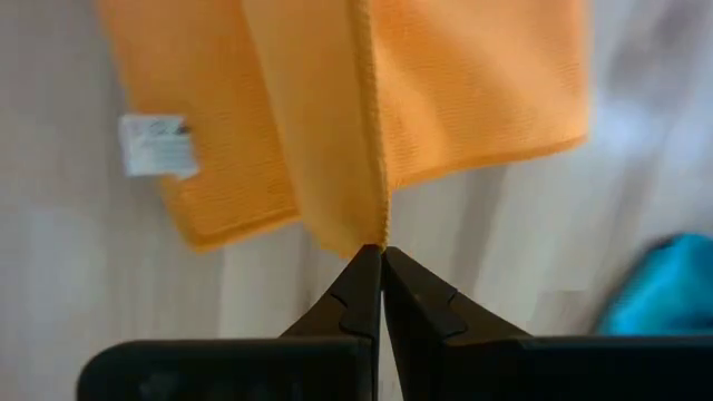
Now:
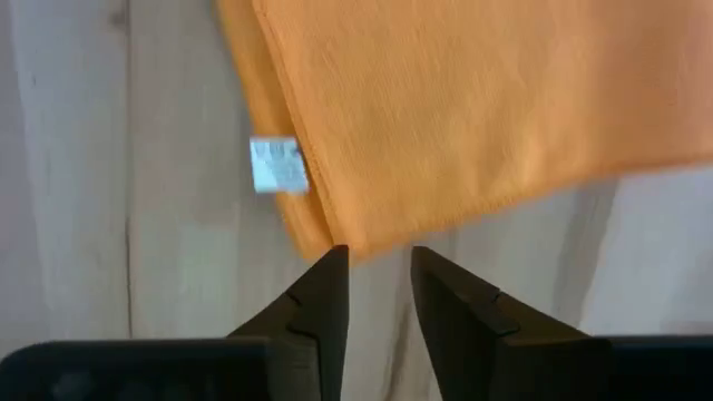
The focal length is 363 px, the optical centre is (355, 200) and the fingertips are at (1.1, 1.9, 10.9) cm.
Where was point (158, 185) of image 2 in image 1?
out of view
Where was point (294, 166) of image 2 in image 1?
[181, 145]
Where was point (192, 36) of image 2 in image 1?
out of view
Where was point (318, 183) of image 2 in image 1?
[209, 165]
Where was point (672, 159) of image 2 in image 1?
[534, 150]
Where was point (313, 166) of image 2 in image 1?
[204, 146]
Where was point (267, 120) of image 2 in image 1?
[149, 96]
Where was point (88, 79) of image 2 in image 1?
out of view
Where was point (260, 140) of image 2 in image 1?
[137, 118]
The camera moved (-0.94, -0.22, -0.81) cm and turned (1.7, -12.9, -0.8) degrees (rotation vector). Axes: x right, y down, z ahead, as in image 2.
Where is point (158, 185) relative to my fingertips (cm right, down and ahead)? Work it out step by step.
In image 1: out of view, so can't triangulate
Estimated depth ~ 15.8 cm
Right of the camera = (x - centre x) * depth / focal length = (158 - 355) * 15.8 / 363 = -8.6 cm
Down from the camera = (y - centre y) * depth / focal length = (185 - 200) * 15.8 / 363 = -0.7 cm
From the fingertips = (right, down, depth) - fingertips = (-8.6, -0.7, 15.8) - (1.1, 1.9, 10.9) = (-9.7, -2.6, 4.9) cm
If I closed now, would that point be between the fingertips? no
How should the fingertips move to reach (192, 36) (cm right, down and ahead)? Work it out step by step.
In image 1: out of view, so can't triangulate
Estimated depth ~ 14.3 cm
Right of the camera = (x - centre x) * depth / focal length = (192 - 355) * 14.3 / 363 = -6.4 cm
Down from the camera = (y - centre y) * depth / focal length = (36 - 200) * 14.3 / 363 = -6.5 cm
From the fingertips = (right, down, depth) - fingertips = (-6.4, -6.5, 14.3) - (1.1, 1.9, 10.9) = (-7.5, -8.4, 3.4) cm
If I closed now, would that point be between the fingertips? no
